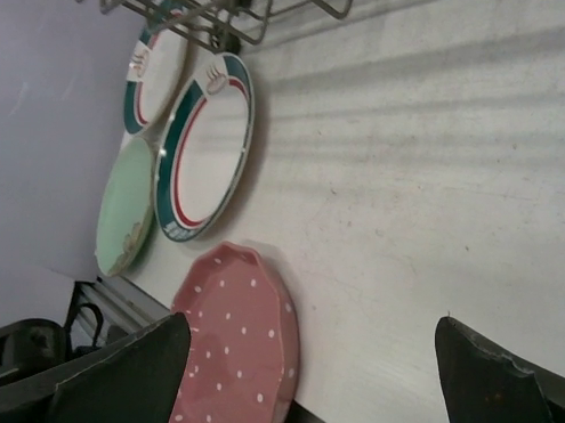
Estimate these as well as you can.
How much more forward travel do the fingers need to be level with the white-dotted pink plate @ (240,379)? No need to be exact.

Approx. 83 millimetres.

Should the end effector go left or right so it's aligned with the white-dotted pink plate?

I'd say left.

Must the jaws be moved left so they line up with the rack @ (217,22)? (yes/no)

yes

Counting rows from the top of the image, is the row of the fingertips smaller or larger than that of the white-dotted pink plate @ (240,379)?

The row number is smaller for the fingertips.

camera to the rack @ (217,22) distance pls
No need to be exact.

Somewhere near 401 millimetres.

